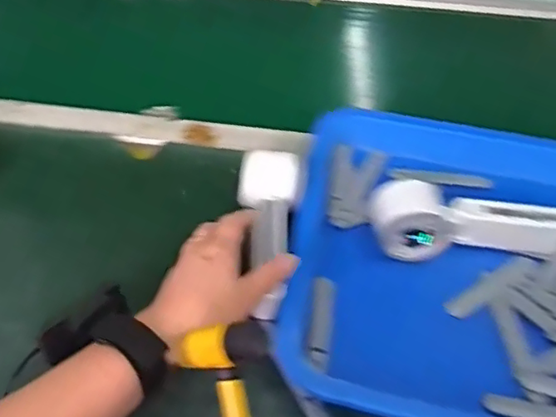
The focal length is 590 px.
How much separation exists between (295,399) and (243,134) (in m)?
0.305

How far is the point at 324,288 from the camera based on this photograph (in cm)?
53.1

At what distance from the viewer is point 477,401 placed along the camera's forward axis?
50.0 centimetres

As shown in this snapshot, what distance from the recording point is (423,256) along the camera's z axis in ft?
1.865

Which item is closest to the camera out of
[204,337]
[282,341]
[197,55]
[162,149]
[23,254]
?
[204,337]

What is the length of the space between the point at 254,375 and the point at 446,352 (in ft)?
0.531

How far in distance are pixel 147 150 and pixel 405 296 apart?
0.291 metres

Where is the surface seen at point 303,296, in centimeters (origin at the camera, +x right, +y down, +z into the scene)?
(1.9, 7.4, 51.8)

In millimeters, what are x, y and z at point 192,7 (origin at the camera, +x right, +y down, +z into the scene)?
(-124, -289, 835)

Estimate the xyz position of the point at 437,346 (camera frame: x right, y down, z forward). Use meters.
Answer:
(0.126, 0.112, 0.527)

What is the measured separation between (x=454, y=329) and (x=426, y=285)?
0.043 meters

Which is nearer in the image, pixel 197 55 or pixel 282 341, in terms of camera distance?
pixel 282 341

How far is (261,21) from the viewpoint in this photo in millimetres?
886

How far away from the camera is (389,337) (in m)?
0.523

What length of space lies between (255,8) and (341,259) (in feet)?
1.569

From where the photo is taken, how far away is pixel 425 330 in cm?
53.4

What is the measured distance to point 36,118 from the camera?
25.17 inches

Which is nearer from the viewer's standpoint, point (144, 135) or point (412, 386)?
point (412, 386)

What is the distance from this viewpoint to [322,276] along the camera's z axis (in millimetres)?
537

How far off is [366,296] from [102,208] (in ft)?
0.897

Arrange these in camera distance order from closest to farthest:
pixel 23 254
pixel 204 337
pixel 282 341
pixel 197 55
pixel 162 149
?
pixel 204 337
pixel 282 341
pixel 23 254
pixel 162 149
pixel 197 55

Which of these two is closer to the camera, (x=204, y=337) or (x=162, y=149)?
(x=204, y=337)

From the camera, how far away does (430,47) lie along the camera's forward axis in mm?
1326
